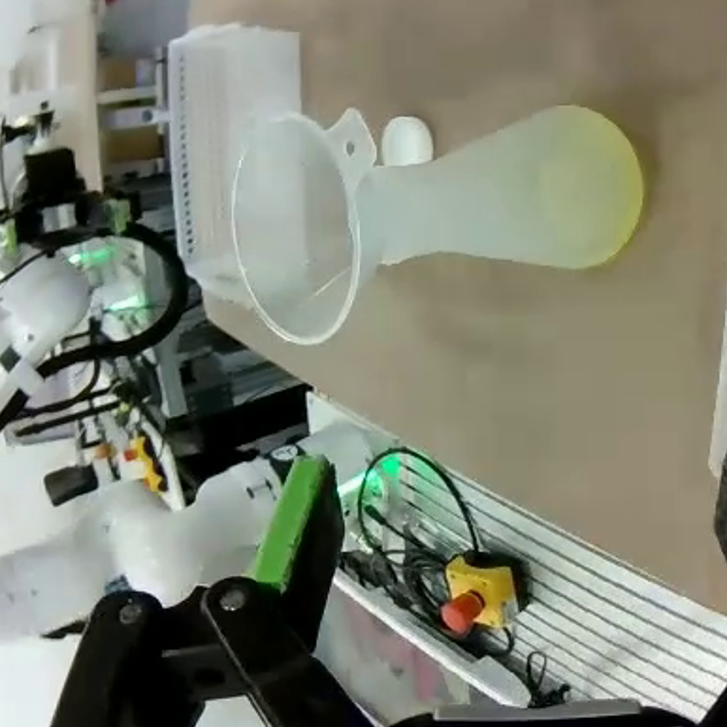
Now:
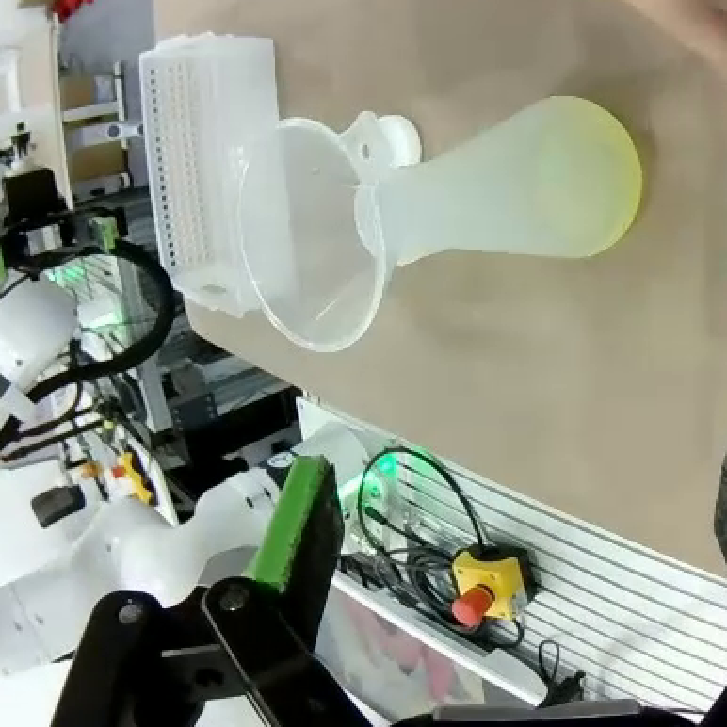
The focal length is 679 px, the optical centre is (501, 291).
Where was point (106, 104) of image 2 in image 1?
[145, 88]
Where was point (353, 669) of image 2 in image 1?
[345, 668]
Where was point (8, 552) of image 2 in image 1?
[14, 526]
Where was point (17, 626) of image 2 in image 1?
[11, 596]
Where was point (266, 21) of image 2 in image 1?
[297, 16]
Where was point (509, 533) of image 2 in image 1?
[504, 542]
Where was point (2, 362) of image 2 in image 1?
[16, 336]
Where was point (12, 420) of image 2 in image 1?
[19, 394]
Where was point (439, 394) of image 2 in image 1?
[438, 396]
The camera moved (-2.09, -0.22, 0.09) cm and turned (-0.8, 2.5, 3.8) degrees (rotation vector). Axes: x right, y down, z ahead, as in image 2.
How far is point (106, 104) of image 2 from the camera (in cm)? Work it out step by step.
In image 1: (145, 88)
Lens distortion: too large to triangulate
Depth by eye ≈ 309.3 cm
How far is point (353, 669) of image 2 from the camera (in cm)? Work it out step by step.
In image 1: (345, 668)
Lens distortion: too large to triangulate
Depth by eye ≈ 112.6 cm
